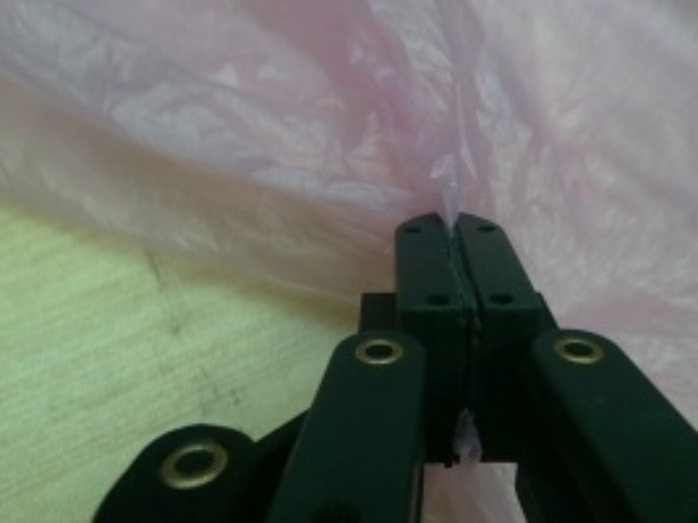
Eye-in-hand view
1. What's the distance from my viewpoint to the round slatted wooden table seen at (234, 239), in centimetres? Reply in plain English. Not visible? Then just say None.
None
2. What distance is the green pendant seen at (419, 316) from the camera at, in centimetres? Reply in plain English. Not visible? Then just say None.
None
